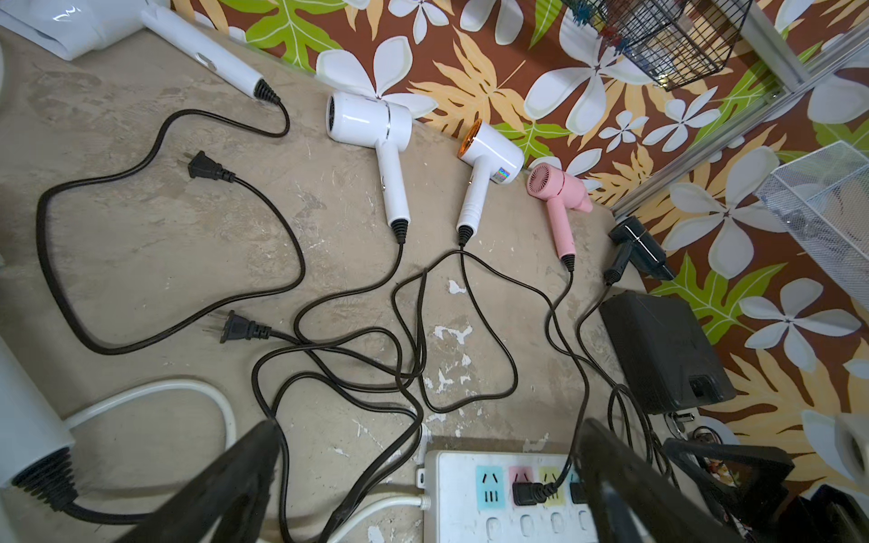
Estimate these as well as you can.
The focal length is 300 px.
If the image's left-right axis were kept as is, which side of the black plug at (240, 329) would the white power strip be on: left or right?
Right.
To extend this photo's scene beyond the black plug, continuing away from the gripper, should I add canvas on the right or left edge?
Left.
